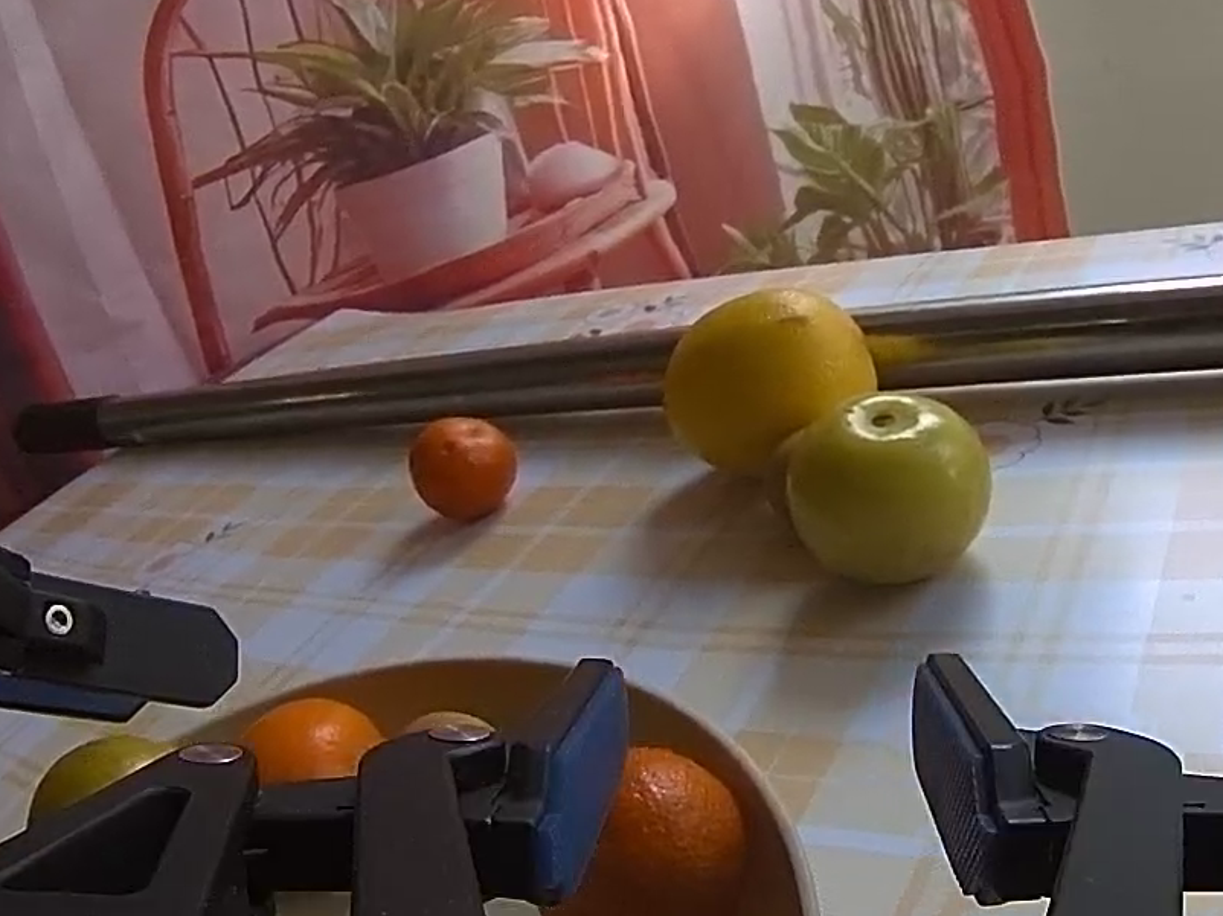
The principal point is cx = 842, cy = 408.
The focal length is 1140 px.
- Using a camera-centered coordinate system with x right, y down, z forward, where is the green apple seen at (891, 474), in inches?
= (1.1, 0.5, 10.0)
